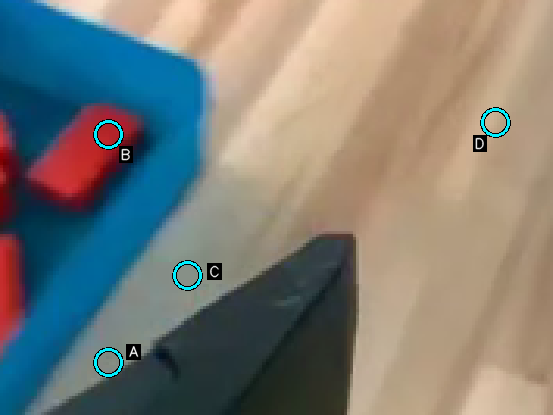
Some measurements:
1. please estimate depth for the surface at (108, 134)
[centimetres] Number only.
52.4
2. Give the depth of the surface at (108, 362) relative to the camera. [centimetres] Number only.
46.9
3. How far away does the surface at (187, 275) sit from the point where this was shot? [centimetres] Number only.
49.3
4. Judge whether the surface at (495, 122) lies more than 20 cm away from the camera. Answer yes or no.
yes
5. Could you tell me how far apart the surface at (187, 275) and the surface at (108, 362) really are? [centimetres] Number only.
5.7
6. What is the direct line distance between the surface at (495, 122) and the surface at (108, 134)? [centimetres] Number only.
21.9
